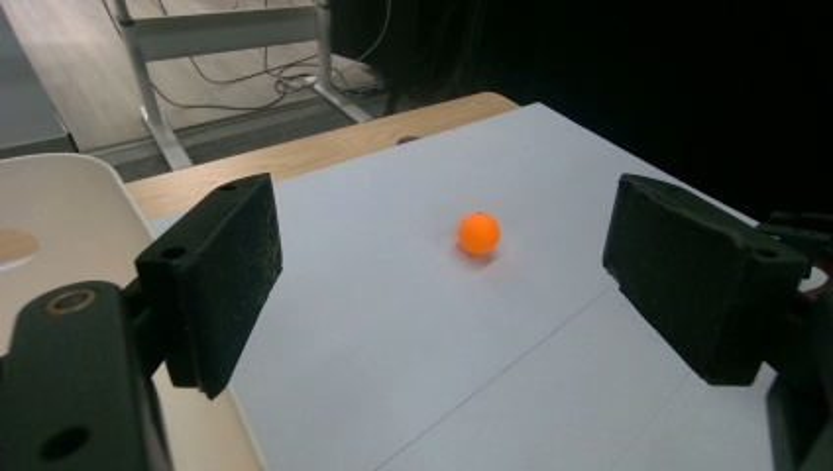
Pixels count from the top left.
What's the range from the camera to the orange ball near (x=478, y=232) (mm)? Tell me briefly. Estimated at 393 millimeters.
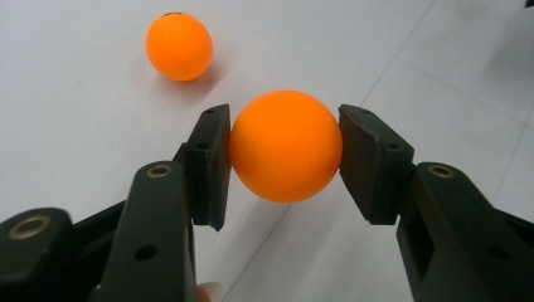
What's the range from the camera to the orange ball near (x=286, y=142) (mm)? Tell me briefly. Estimated at 91 millimeters.
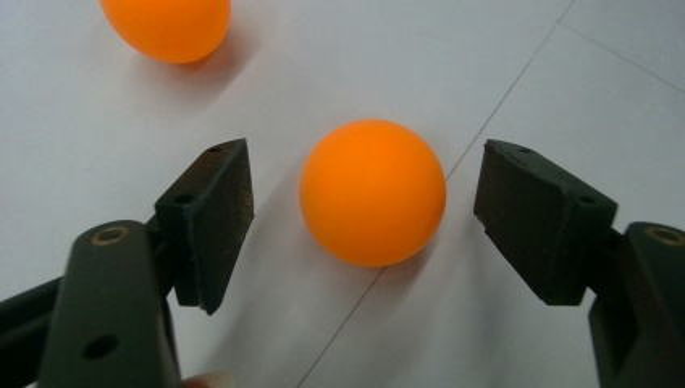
What's the range from the camera to the orange ball near (x=372, y=181) (mm)? Tell me briefly. Estimated at 81 millimeters.
